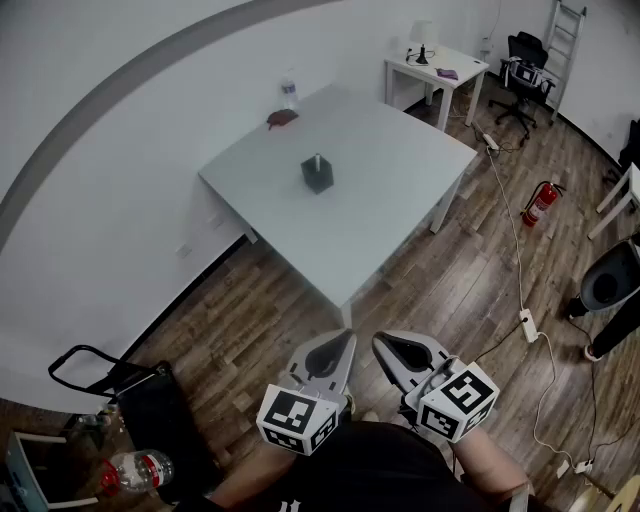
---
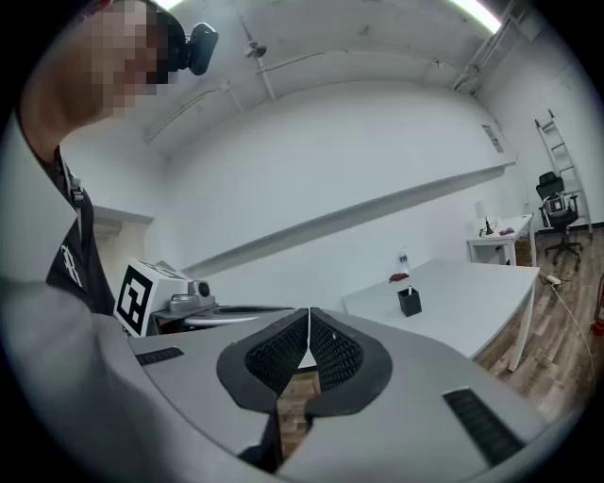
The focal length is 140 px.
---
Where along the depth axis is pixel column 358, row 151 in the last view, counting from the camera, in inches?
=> 39.1 in
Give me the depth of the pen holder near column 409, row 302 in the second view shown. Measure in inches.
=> 21.5 in
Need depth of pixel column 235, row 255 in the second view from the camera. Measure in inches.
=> 46.8 in
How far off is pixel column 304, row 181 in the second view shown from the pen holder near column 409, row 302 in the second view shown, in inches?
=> 39.0 in
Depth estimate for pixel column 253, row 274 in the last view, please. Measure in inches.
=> 46.1 in
